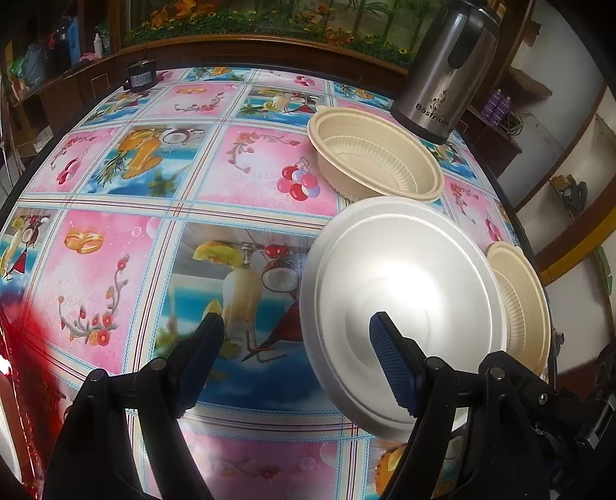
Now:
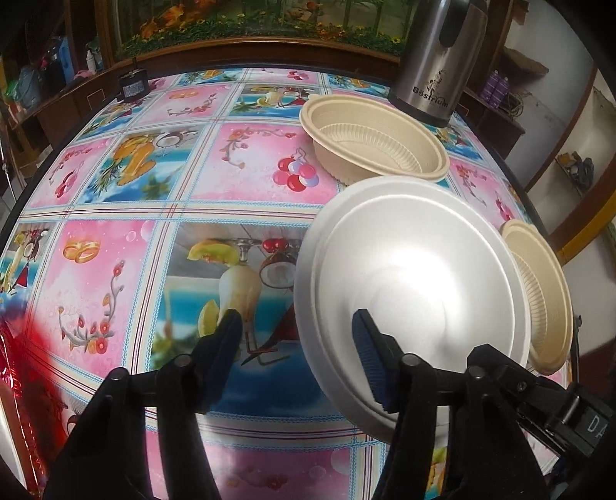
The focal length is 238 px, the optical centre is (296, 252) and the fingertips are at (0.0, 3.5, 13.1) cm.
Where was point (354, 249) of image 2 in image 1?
[351, 261]
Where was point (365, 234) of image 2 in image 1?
[362, 248]
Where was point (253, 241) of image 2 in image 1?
[257, 246]
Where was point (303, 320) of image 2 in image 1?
[307, 324]
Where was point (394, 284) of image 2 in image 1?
[383, 294]
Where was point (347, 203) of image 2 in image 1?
[349, 220]
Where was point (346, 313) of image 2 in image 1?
[341, 319]
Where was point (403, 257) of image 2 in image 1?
[394, 270]
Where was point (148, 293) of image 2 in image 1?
[153, 289]
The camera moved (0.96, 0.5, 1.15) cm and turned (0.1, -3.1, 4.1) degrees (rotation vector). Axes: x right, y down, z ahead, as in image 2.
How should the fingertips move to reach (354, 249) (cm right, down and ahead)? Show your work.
In image 1: (351, 261)
Lens distortion: small
Without the rotation = (351, 261) rotated by (-0.1, 3.1, -4.1) degrees = (365, 257)
Parallax in x = 365 - 354 = 11 px
Pixels from centre = 365 - 296 = 69 px
Depth = (focal length · move right - pixels from centre · move ahead) / parallax = (238 · 0.96 - 69 · 1.15) / 11 = (228.48 - 79.35) / 11 = 149.13 / 11 = 13.6 cm
Right of the camera = (x - centre x) · depth / focal length = (354 - 296) · 13.6 / 238 = 3.3 cm
Down from the camera = (y - centre y) · depth / focal length = (249 - 252) · 13.6 / 238 = -0.2 cm
Offset = (right, down, depth) - fingertips = (3.3, -0.2, 13.6) - (0.0, 3.5, 13.1) = (3.3, -3.7, 0.5) cm
Between the fingers? no
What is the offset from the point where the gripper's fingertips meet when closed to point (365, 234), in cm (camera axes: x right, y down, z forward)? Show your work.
In image 1: (362, 248)
Lens distortion: small
Without the rotation = (362, 248) rotated by (-0.1, 3.1, -4.1) degrees = (376, 243)
Parallax in x = 376 - 365 = 11 px
Pixels from centre = 376 - 296 = 80 px
Depth = (focal length · move right - pixels from centre · move ahead) / parallax = (238 · 0.96 - 80 · 1.15) / 11 = (228.48 - 92) / 11 = 136.48 / 11 = 12.4 cm
Right of the camera = (x - centre x) · depth / focal length = (365 - 296) · 12.4 / 238 = 3.6 cm
Down from the camera = (y - centre y) · depth / focal length = (234 - 252) · 12.4 / 238 = -0.9 cm
Offset = (right, down, depth) - fingertips = (3.6, -0.9, 12.4) - (0.0, 3.5, 13.1) = (3.6, -4.4, -0.7) cm
Between the fingers? no
